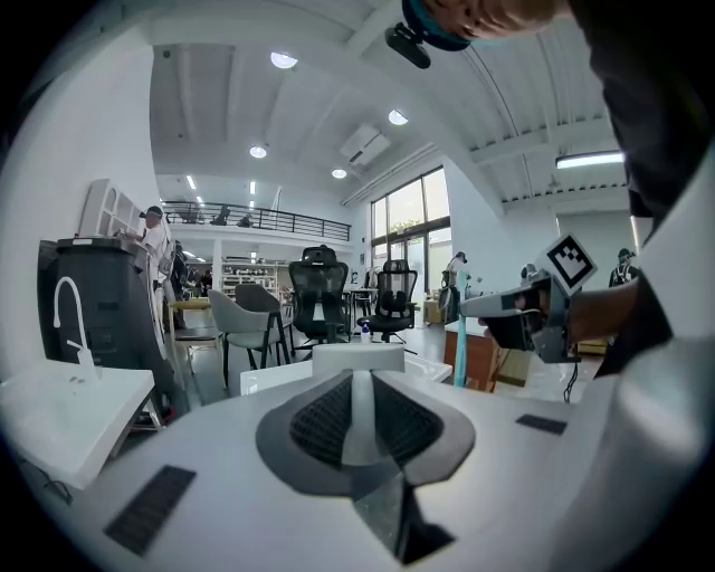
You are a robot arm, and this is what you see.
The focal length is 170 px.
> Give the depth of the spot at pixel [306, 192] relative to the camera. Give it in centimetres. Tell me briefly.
That's 619cm.
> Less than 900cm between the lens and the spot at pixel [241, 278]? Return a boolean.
True
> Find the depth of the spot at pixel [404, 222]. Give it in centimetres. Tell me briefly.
About 532cm.
